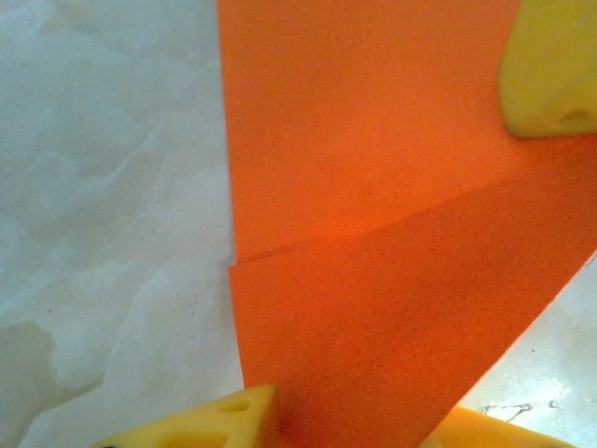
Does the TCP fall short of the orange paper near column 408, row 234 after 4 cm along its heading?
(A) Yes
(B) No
(B)
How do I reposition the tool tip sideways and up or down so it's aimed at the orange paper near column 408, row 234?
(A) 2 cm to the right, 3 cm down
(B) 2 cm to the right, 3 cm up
(B)
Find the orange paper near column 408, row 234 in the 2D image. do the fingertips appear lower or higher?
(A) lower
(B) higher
(A)
